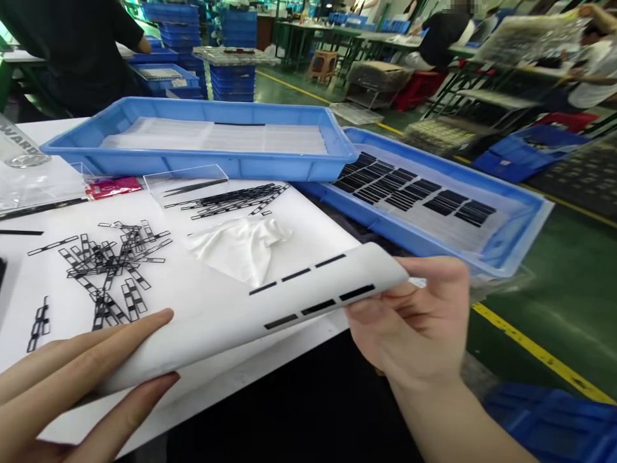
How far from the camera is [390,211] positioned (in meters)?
0.549

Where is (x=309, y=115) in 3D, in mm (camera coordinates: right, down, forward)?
(-2, -428, 582)

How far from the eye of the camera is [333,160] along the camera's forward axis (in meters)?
0.384

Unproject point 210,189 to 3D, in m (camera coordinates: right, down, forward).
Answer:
(-0.188, -0.107, 0.362)

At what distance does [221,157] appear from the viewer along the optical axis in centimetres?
34.4

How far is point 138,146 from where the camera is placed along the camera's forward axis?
0.390 meters

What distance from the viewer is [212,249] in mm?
274

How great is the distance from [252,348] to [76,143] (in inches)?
22.87

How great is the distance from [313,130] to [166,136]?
15.38 inches

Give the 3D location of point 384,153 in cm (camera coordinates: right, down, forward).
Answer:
(22.3, -32.0, 70.4)

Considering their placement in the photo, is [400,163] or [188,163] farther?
[400,163]

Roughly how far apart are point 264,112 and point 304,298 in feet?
2.190

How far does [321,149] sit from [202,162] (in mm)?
293

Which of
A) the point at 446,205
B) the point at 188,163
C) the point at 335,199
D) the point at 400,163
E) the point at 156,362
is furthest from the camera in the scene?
the point at 400,163

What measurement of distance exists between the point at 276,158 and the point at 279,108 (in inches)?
13.43

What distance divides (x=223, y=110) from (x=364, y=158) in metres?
0.453

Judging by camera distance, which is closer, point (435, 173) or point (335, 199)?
point (335, 199)

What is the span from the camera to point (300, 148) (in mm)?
514

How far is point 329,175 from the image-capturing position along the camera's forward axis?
1.357ft

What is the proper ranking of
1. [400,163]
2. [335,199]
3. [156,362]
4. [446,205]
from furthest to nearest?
[400,163]
[446,205]
[335,199]
[156,362]

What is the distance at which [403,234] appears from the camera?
0.440 m

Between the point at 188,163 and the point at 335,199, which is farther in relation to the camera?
the point at 335,199

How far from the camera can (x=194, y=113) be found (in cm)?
51.7
